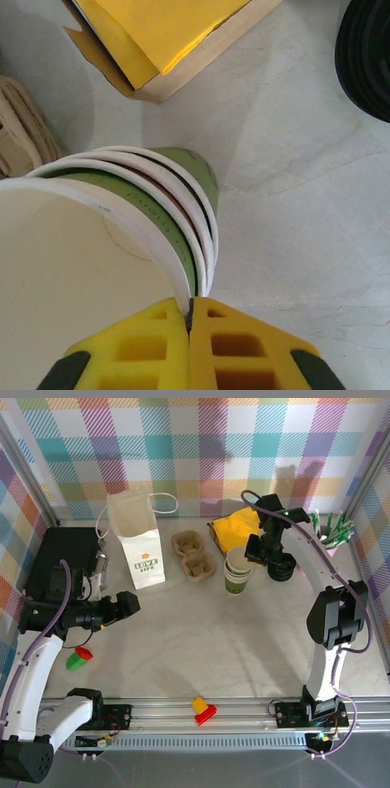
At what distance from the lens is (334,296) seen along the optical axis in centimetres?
25.0

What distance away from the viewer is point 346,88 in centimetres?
18.1

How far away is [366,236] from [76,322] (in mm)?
203

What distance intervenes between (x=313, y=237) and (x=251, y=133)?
91 mm

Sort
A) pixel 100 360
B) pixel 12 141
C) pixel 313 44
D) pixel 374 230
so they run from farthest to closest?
pixel 12 141, pixel 374 230, pixel 313 44, pixel 100 360

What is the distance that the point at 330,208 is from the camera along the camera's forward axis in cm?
23.4

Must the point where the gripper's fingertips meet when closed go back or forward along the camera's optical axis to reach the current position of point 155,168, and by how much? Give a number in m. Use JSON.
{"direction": "forward", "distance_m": 0.021}

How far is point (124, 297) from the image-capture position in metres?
0.152

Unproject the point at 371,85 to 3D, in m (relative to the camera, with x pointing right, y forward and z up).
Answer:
(0.092, 0.169, 0.057)

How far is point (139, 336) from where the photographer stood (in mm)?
70

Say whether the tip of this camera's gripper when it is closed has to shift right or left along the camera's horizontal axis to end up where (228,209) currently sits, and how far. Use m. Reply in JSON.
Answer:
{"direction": "right", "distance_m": 0.028}

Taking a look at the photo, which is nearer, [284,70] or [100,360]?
[100,360]

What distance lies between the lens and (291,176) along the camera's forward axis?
235 millimetres

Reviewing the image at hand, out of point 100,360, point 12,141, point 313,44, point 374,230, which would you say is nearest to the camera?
point 100,360

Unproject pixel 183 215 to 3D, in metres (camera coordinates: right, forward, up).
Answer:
(-0.004, 0.112, -0.007)

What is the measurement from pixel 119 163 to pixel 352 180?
0.592 feet

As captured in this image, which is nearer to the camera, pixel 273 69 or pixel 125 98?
pixel 273 69

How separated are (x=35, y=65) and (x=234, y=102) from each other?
0.166 meters

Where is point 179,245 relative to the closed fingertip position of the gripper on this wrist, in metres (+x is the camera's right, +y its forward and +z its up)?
(-0.003, 0.007, 0.020)

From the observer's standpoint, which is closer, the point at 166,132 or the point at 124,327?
the point at 124,327

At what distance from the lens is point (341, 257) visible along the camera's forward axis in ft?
0.792

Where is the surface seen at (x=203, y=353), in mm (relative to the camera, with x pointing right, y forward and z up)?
(2, 62, -31)

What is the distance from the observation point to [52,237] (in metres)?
0.139

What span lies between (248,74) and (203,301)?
182 mm

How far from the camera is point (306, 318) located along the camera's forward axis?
25.9cm

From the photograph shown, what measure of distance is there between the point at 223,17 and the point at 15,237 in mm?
147

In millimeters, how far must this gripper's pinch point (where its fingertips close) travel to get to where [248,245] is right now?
168
